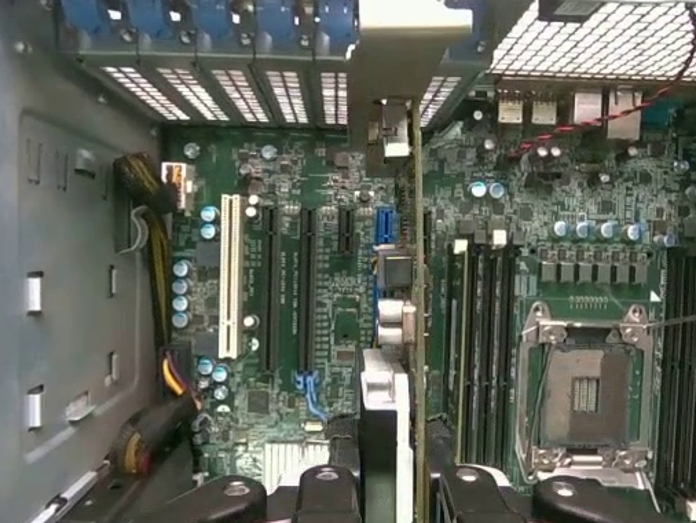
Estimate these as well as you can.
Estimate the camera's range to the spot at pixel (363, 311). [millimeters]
Roughly 296 millimeters.
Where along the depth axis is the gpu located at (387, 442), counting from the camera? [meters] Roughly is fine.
Maybe 0.13 meters.
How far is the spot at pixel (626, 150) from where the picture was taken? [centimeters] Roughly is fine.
Approximately 30 centimeters.
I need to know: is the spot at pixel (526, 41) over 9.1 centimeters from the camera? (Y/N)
Y.
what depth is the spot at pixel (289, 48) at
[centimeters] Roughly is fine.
Estimated at 19 centimeters.
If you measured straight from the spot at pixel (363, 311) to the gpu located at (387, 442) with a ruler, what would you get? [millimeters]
Approximately 171 millimeters.
